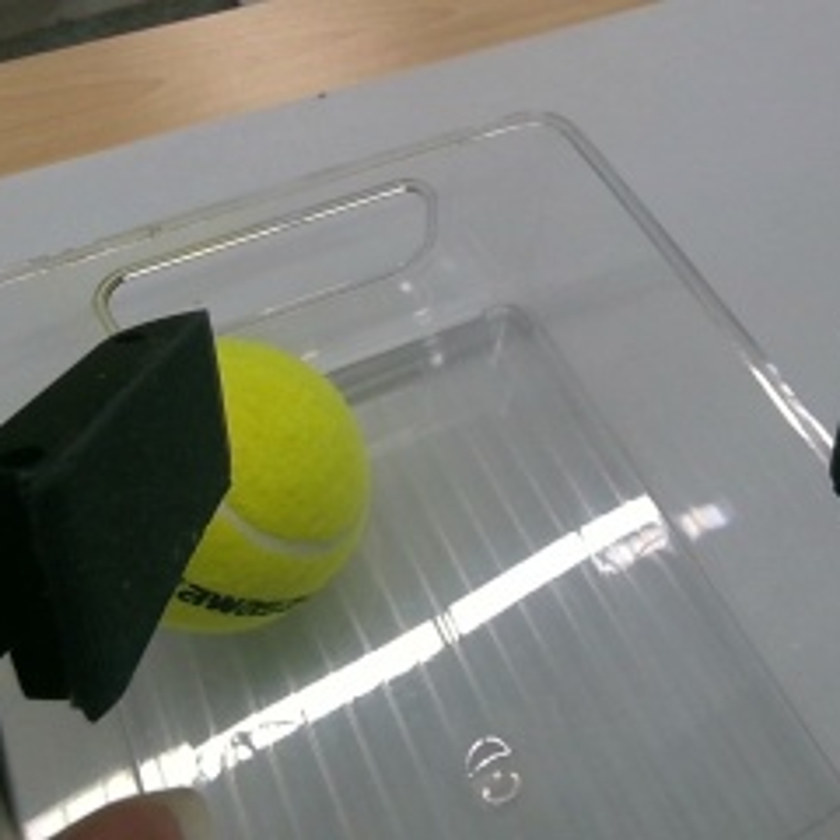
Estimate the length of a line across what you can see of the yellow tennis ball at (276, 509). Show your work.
Physical span ≈ 5.7 cm
Edge pixels: (254, 624), (304, 367)
Apparent span = √((304 − 254)² + (624 − 367)²) = 262 px
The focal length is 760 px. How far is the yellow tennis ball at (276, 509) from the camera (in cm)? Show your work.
Distance = focal length × physical span ÷ apparent span = 760 × 5.7 ÷ 262 = 16.5 cm
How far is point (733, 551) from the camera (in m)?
0.214
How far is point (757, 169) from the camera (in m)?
0.298
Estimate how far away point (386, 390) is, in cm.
23.2
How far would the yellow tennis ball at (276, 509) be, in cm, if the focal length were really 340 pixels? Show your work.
Distance = focal length × physical span ÷ apparent span = 340 × 5.7 ÷ 262 = 7.4 cm
